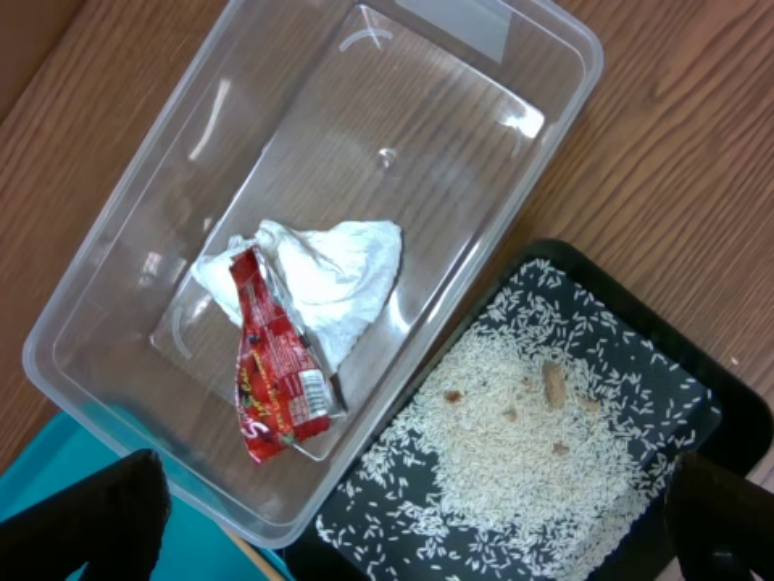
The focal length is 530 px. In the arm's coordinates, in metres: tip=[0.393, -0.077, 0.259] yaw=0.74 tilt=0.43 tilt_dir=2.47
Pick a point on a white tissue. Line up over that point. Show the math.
White tissue: pixel (334, 265)
Spot straight below the gripper: (444, 338)
Gap right in the picture ~ -0.073 m
Gap up in the picture ~ 0.049 m
Picture right, in the arm's axes = (cos(yaw), sin(yaw)) = (cos(0.74), sin(0.74)) = (0.738, 0.674)
Picture up, in the arm's axes = (-sin(yaw), cos(yaw)) = (-0.674, 0.738)
Move = gap right * picture right + gap up * picture up = -0.073 * (0.738, 0.674) + 0.049 * (-0.674, 0.738) = (-0.087, -0.013) m
Target = tip + move = (0.393, -0.077) + (-0.087, -0.013) = (0.306, -0.090) m
Distance to move = sqrt((-0.087)**2 + (-0.013)**2) = 0.088 m
Lined up before moving (within 0.02 m)? 0.088 >= 0.02, so no
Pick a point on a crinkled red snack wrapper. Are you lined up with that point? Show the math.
Crinkled red snack wrapper: pixel (284, 392)
Spot straight below the gripper: (444, 338)
Gap right in the picture ~ -0.104 m
Gap up in the picture ~ -0.035 m
Picture right, in the arm's axes = (cos(yaw), sin(yaw)) = (cos(0.74), sin(0.74)) = (0.738, 0.674)
Picture up, in the arm's axes = (-sin(yaw), cos(yaw)) = (-0.674, 0.738)
Move = gap right * picture right + gap up * picture up = -0.104 * (0.738, 0.674) + (-0.035) * (-0.674, 0.738) = (-0.053, -0.096) m
Target = tip + move = (0.393, -0.077) + (-0.053, -0.096) = (0.340, -0.173) m
Distance to move = sqrt((-0.053)**2 + (-0.096)**2) = 0.110 m
Lined up (within 0.02 m)? 0.110 >= 0.02, so no
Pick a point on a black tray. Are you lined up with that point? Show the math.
Black tray: pixel (736, 444)
Spot straight below the gripper: (444, 338)
Gap right in the picture ~ 0.181 m
Gap up in the picture ~ -0.061 m
Picture right, in the arm's axes = (cos(yaw), sin(yaw)) = (cos(0.74), sin(0.74)) = (0.738, 0.674)
Picture up, in the arm's axes = (-sin(yaw), cos(yaw)) = (-0.674, 0.738)
Move = gap right * picture right + gap up * picture up = 0.181 * (0.738, 0.674) + (-0.061) * (-0.674, 0.738) = (0.175, 0.077) m
Target = tip + move = (0.393, -0.077) + (0.175, 0.077) = (0.568, 0.000) m
Distance to move = sqrt(0.175**2 + 0.077**2) = 0.191 m
Lined up (within 0.02 m)? 0.191 >= 0.02, so no
